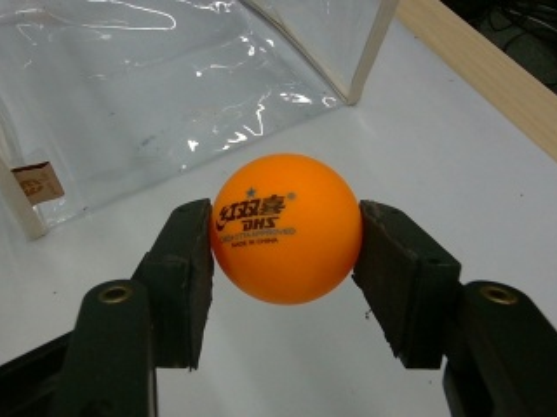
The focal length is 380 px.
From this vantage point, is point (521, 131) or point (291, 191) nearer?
point (291, 191)

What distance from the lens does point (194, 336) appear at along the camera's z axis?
0.072 metres

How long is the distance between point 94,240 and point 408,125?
0.241 m

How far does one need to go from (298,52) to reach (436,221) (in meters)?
0.179

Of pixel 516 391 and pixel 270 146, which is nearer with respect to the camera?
pixel 516 391

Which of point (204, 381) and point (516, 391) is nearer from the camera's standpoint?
point (516, 391)

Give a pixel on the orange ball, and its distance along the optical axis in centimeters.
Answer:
(286, 228), 6.9 centimeters

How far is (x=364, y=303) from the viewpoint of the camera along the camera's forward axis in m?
0.226

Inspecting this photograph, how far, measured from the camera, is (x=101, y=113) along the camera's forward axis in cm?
26.6

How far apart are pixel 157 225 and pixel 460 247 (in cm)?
19.5

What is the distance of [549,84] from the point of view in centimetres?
134.9

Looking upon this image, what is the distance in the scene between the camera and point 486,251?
0.837ft

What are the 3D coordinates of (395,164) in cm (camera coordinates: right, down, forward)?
(8.5, -3.2, 28.0)

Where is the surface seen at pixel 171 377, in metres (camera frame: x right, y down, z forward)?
(-0.055, 0.088, 0.191)

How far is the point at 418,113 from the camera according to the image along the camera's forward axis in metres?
0.309

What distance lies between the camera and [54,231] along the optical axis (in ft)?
0.719

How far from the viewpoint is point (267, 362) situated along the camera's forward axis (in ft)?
0.663

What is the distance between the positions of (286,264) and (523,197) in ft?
0.898
